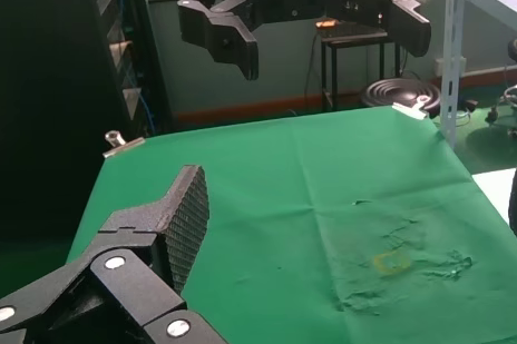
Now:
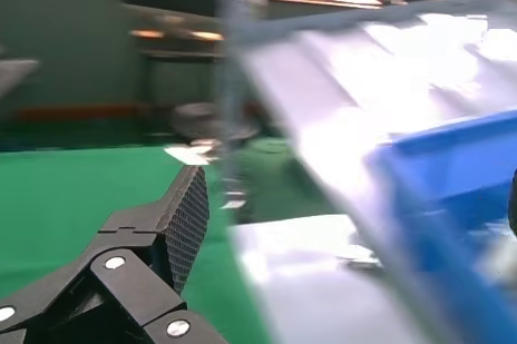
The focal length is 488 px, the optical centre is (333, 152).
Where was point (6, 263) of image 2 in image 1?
[284, 204]
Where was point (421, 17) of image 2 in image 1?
out of view
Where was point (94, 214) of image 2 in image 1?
[342, 163]
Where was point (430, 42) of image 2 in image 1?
out of view
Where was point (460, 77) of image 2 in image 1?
out of view
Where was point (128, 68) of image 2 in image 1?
[309, 60]
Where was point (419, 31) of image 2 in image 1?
out of view
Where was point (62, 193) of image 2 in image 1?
[311, 148]
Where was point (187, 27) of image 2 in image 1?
hidden
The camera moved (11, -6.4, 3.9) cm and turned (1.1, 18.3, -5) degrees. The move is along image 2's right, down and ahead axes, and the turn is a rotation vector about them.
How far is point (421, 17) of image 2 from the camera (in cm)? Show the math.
Match in image 1: out of view, so can't triangulate
Estimated depth: about 73.7 cm
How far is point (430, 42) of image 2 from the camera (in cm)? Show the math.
Match in image 1: out of view, so can't triangulate
Estimated depth: about 67.1 cm
